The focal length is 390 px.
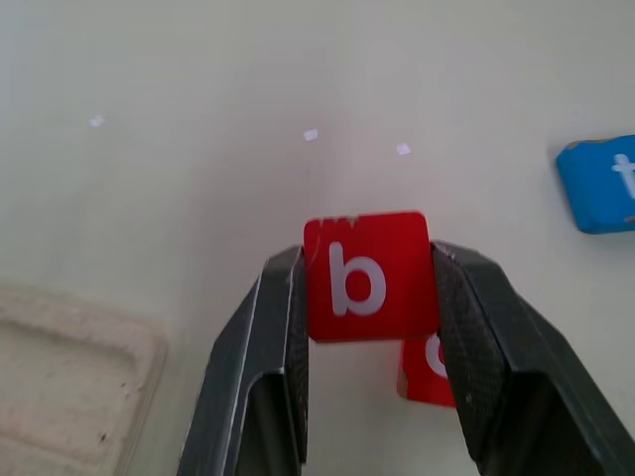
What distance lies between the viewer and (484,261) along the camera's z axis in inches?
3.13

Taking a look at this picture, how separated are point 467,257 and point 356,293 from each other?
0.089 feet

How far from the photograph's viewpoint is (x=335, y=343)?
9.1 cm

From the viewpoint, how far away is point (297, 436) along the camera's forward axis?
68 mm

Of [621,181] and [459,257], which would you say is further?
[621,181]

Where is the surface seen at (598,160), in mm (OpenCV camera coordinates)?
(89, -24, 120)

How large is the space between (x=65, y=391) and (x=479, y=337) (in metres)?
0.112

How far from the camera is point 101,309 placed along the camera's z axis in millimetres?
118

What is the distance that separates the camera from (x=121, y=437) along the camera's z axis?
0.107 meters

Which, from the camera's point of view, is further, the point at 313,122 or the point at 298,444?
the point at 313,122

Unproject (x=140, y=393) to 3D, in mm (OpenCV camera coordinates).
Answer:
(-48, 44, 109)

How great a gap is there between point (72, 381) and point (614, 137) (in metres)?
0.183

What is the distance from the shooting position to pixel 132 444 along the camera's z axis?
10.6 cm

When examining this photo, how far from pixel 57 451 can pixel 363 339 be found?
9.0cm

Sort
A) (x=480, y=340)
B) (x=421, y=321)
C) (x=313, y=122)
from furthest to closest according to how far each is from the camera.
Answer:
(x=313, y=122) → (x=421, y=321) → (x=480, y=340)

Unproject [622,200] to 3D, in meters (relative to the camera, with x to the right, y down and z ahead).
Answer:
(0.092, -0.011, 0.115)

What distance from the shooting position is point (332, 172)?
0.121m

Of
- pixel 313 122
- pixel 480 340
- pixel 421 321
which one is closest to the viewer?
pixel 480 340

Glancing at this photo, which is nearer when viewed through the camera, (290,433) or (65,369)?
(290,433)

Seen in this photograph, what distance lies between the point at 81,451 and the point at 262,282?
3.00 inches

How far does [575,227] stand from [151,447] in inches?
5.44

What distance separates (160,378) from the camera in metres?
0.113

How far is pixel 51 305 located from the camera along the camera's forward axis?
12.0 cm
